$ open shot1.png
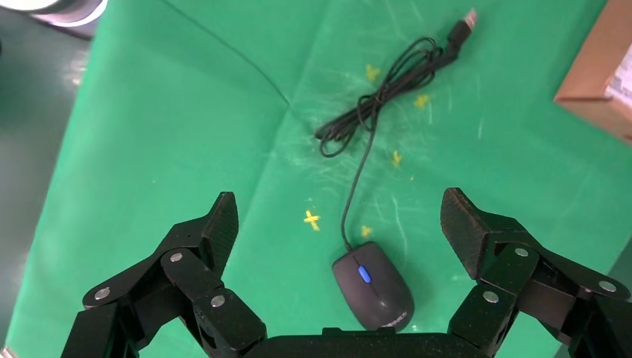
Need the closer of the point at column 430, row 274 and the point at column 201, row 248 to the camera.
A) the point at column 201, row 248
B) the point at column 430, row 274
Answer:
A)
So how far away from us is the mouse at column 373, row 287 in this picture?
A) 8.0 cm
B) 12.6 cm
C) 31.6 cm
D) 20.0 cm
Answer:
C)
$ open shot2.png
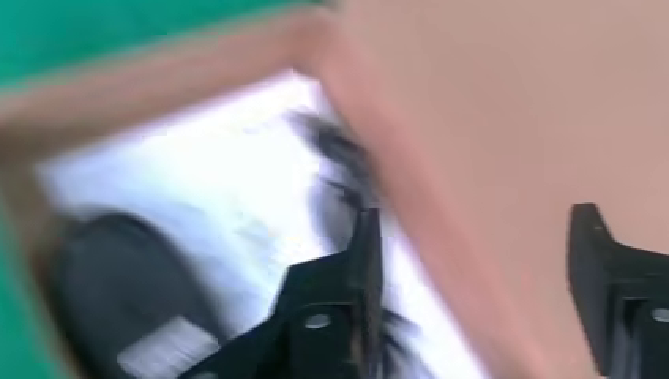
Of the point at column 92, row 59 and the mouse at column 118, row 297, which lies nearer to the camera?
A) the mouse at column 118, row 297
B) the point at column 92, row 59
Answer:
A)
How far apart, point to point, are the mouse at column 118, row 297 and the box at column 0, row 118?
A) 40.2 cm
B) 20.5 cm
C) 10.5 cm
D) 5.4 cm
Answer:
C)
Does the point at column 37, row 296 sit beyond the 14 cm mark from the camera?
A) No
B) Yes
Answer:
B)
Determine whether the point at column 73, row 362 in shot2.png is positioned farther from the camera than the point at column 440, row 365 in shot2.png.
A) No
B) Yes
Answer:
A)
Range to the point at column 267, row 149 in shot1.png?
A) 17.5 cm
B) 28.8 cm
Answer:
B)
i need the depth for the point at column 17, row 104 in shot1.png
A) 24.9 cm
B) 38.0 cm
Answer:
A)
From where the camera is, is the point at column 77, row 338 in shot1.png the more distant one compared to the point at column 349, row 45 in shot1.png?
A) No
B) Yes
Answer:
A)
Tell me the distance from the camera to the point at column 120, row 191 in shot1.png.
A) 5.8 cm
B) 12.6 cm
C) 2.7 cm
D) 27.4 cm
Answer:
D)
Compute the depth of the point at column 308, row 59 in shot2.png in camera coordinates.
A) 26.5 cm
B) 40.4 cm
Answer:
B)
